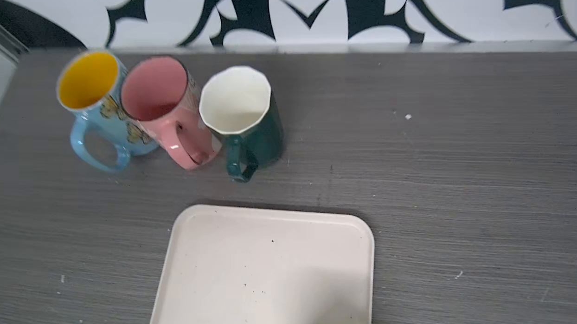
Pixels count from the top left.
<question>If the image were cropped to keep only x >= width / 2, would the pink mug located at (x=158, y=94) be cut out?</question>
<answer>Yes.</answer>
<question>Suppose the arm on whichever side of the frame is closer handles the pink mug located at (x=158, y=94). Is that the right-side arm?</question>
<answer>No.</answer>
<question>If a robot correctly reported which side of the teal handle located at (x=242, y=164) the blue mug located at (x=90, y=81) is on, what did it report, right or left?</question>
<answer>Left.</answer>
